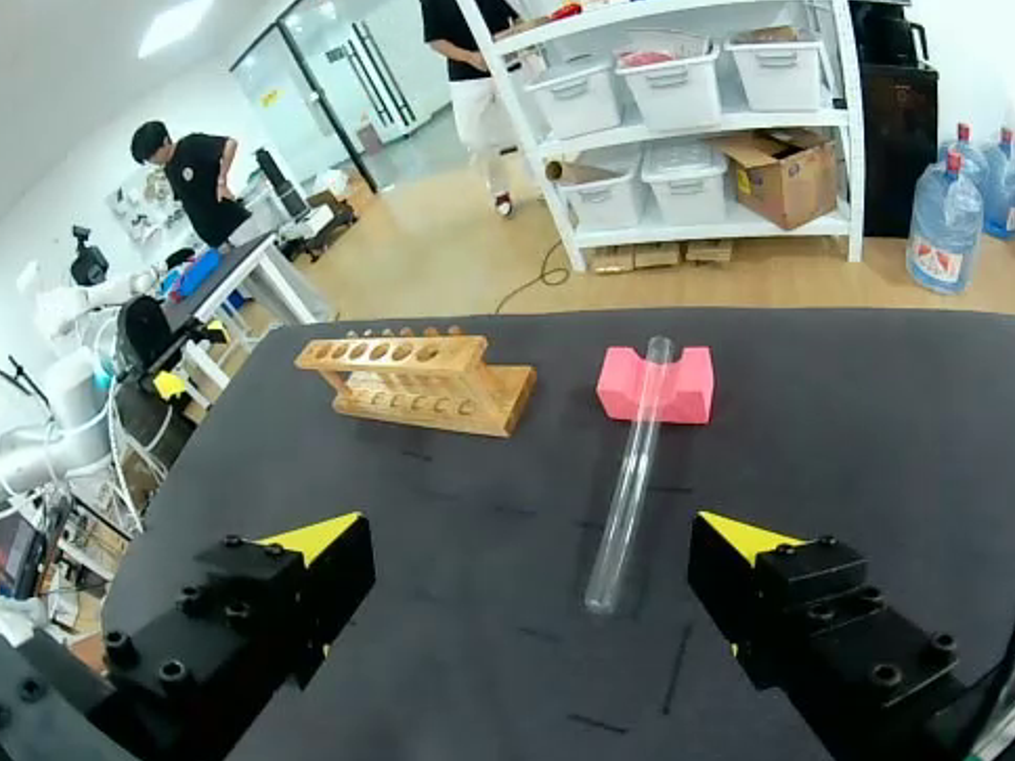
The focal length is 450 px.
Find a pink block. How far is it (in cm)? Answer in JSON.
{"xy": [621, 386], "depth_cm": 31.9}
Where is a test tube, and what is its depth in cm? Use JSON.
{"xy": [630, 485], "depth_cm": 28.1}
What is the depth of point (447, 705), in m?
0.223
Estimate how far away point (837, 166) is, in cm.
119.4
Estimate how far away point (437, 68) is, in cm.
313.5
